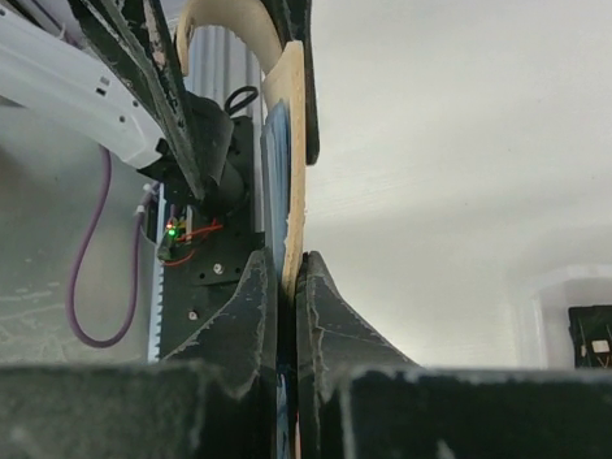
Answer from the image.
Input: Need depth of point [117, 87] from the camera.
A. 45 cm
B. 78 cm
C. 26 cm
D. 15 cm
Output: A.
Input: Can you estimate how far point [185, 112] is from point [299, 278]?
A. 2 cm
B. 4 cm
C. 3 cm
D. 7 cm
Output: D.
Input: Please report the distance between the lens and point [185, 112].
A. 16 cm
B. 7 cm
Output: A.
Input: Can you measure point [448, 56] to point [87, 194]?
A. 46 cm
B. 243 cm
C. 139 cm
D. 80 cm
Output: A.
Input: What is the direct line distance between point [312, 321] and point [478, 34]?
A. 187 cm
B. 59 cm
C. 105 cm
Output: B.
Input: Is point [478, 34] more than 41 cm from where the picture was taken?
A. No
B. Yes
Output: B.
Input: I'd like the distance from the camera to point [299, 278].
A. 47 cm
B. 24 cm
C. 12 cm
Output: C.
